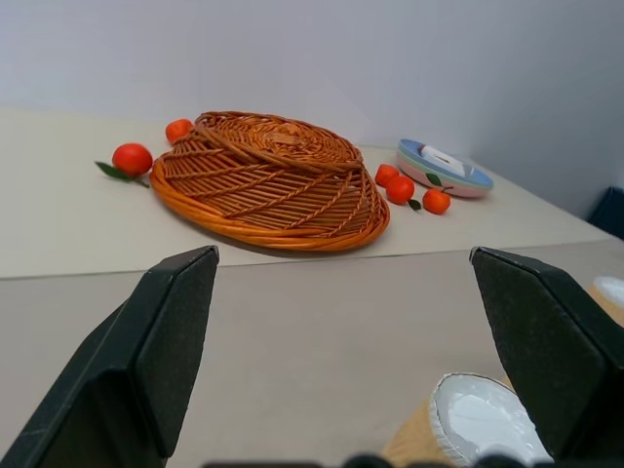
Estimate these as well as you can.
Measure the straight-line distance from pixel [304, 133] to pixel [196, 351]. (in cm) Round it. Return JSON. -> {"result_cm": 43}
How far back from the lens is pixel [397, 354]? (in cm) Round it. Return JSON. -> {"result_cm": 29}
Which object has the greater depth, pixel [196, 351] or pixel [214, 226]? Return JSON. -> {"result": "pixel [214, 226]"}
